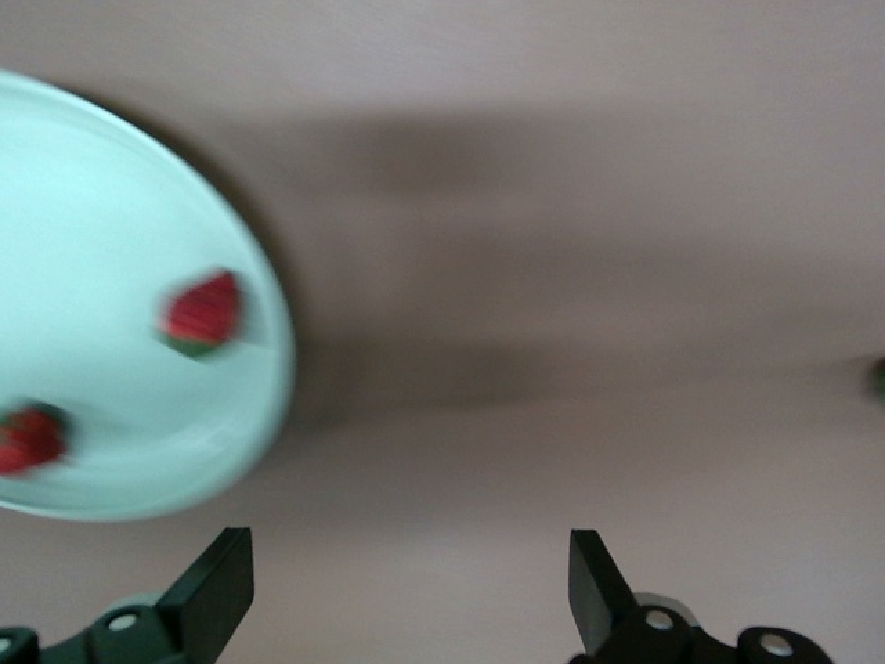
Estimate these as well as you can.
Question: Assuming x increases rightward, does the plate at (x=112, y=224) have a smaller x-coordinate than the image's centre pixel?
Answer: Yes

Question: Swinging the camera right or left would put the plate at (x=112, y=224) farther from the centre of view. Which is it?
Answer: Right

